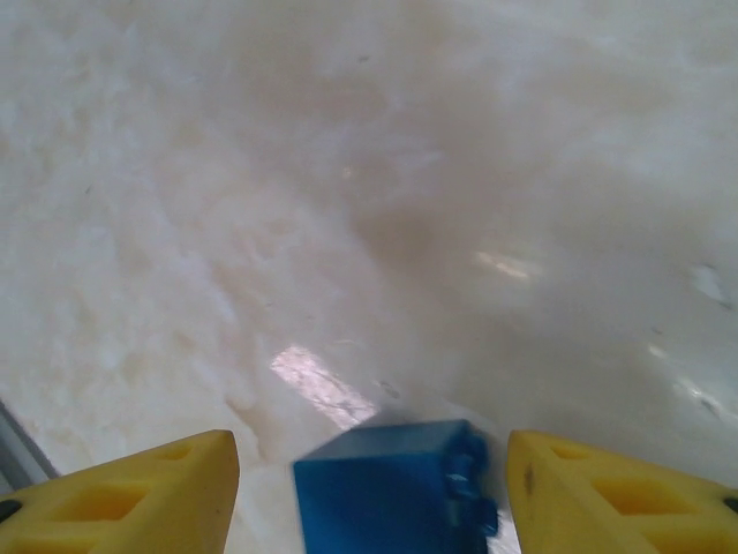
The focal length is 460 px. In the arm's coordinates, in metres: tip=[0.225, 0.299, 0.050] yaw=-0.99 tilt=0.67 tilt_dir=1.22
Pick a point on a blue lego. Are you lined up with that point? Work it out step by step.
Blue lego: at (393, 489)
Spot straight below the gripper: (404, 432)
Offset right in the picture ≈ 0.000 m
Offset up in the picture ≈ -0.011 m
Picture right, in the arm's axes = (cos(yaw), sin(yaw)) = (cos(-0.99), sin(-0.99)) = (0.549, -0.836)
Picture up, in the arm's axes = (-sin(yaw), cos(yaw)) = (0.836, 0.549)
Move = offset right · picture right + offset up · picture up = 0.000 · (0.549, -0.836) + (-0.011) · (0.836, 0.549) = (-0.009, -0.006) m
New position = tip + move = (0.225, 0.299) + (-0.009, -0.006) = (0.216, 0.293) m
Distance to move = √((-0.009)² + (-0.006)²) = 0.011 m
Lined up (within 0.02 m)? 0.011 < 0.02, so yes
